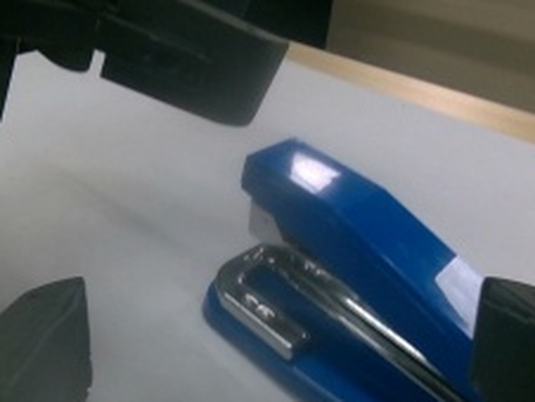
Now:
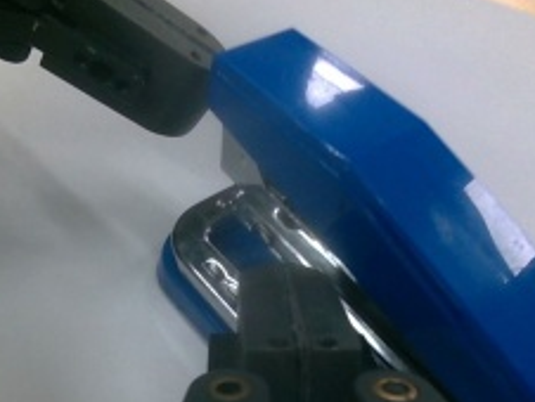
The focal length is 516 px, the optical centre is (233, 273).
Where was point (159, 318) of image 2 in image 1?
[208, 343]
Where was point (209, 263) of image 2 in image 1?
[246, 298]
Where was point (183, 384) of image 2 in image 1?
[232, 385]
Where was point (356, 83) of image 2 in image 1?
[340, 170]
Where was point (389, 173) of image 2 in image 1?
[367, 219]
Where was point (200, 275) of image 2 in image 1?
[239, 305]
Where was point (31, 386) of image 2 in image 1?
[120, 393]
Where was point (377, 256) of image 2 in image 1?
[365, 270]
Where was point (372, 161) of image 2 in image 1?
[356, 212]
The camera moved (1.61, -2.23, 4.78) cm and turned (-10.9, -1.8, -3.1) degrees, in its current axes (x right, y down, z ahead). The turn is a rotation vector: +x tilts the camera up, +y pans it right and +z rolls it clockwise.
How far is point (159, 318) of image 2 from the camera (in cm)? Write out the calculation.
In image 1: (208, 343)
Lens distortion: small
With the camera's turn undone = (208, 343) rotated by (10.9, 1.8, 3.1) degrees = (223, 243)
Shift in y = 243 − 318 = -75 px
Pixels from centre = 243 − 273 = -30 px
Depth = (focal length × move down − pixels from centre × move ahead) / shift = (516 × (-2.23) − (-30) × 4.78) / (-75) = (-1150.68 − (-143.4)) / (-75) = -1007.28 / (-75) = 13.4 cm
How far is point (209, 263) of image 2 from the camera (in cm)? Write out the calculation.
In image 1: (246, 298)
Lens distortion: small
With the camera's turn undone = (246, 298) rotated by (10.9, 1.8, 3.1) degrees = (264, 200)
Shift in y = 200 − 263 = -63 px
Pixels from centre = 200 − 273 = -73 px
Depth = (focal length × move down − pixels from centre × move ahead) / shift = (516 × (-2.23) − (-73) × 4.78) / (-63) = (-1150.68 − (-348.94)) / (-63) = -801.74 / (-63) = 12.7 cm
